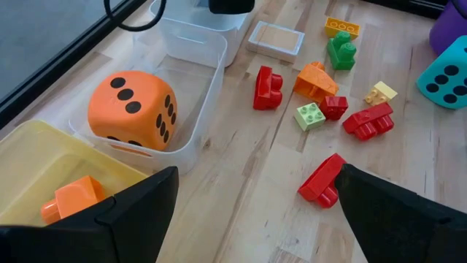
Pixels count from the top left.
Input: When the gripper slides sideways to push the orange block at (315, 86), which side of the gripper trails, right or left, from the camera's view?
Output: Left.
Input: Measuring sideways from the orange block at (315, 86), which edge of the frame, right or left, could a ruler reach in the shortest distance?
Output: Right.
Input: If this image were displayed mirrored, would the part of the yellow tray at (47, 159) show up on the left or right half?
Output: Right.
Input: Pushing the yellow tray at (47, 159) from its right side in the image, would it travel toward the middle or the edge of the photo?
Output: The edge.
